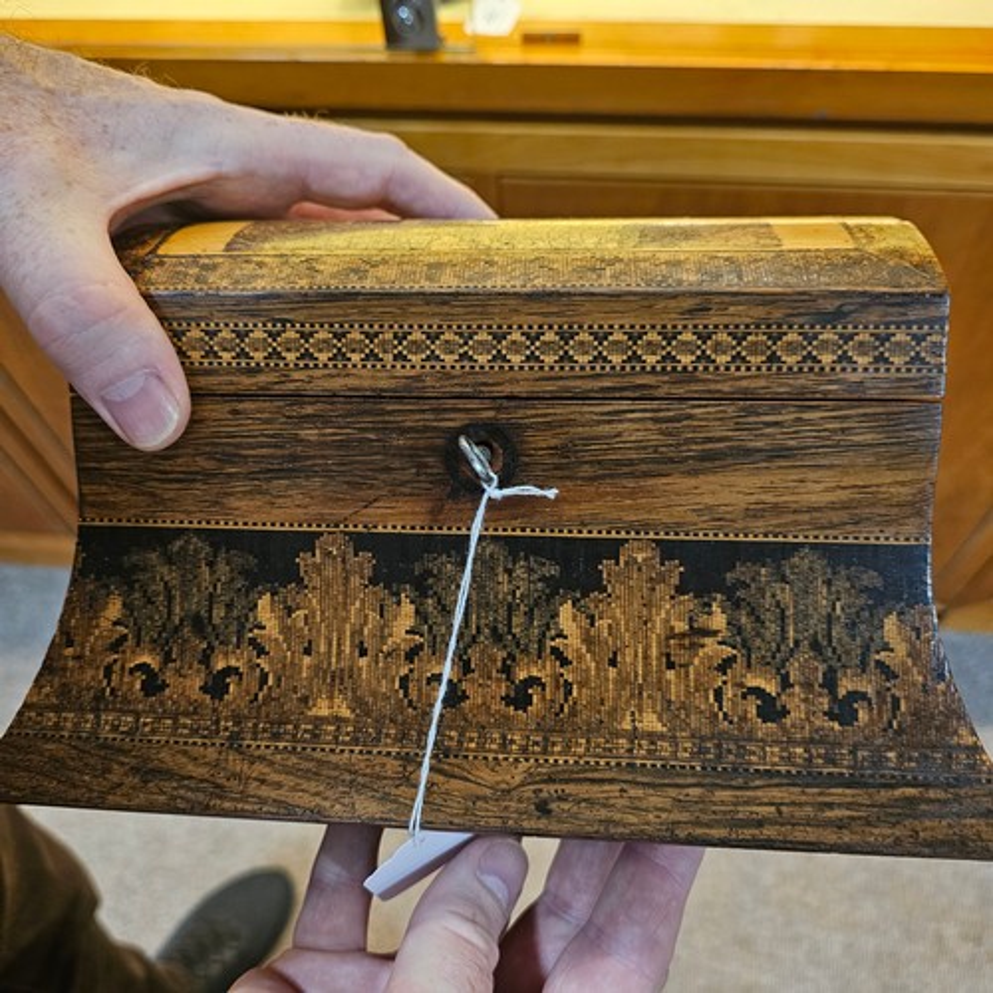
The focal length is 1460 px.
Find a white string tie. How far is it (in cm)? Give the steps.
Position in the image: (459, 602)
Edge pixels: (412, 837), (483, 451)
Apparent size = √((483 − 412)² + (837 − 451)²) = 392 px
True size ≈ 8.4 cm
Depth = focal length × true size / apparent size = 1460 × 8.4 / 392 = 31.3 cm
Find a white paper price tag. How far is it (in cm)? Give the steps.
Position in the image: (416, 860)
Edge pixels: (370, 890), (463, 831)
Apparent size = √((463 − 370)² + (890 − 831)²) = 110 px
True size ≈ 2.4 cm
Depth = focal length × true size / apparent size = 1460 × 2.4 / 110 = 31.9 cm
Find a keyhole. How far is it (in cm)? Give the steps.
Position in the image: (487, 447)
Edge pixels: (445, 463), (515, 447)
Apparent size = √((515 − 445)² + (463 − 447)²) = 72 px
True size ≈ 1.6 cm
Depth = focal length × true size / apparent size = 1460 × 1.6 / 72 = 32.4 cm
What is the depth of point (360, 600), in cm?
32.4
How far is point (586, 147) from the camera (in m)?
0.394
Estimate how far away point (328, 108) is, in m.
0.403
